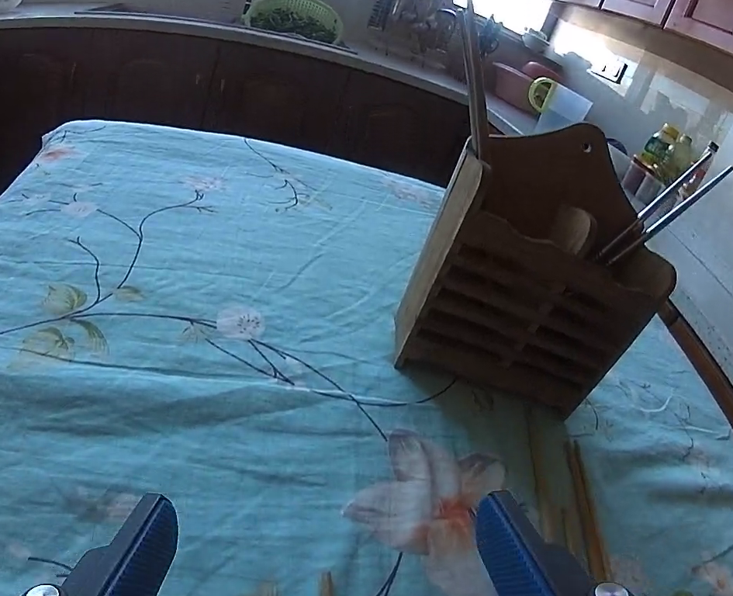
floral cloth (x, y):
165,323
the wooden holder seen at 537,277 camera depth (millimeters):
281
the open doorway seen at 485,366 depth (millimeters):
Not in view
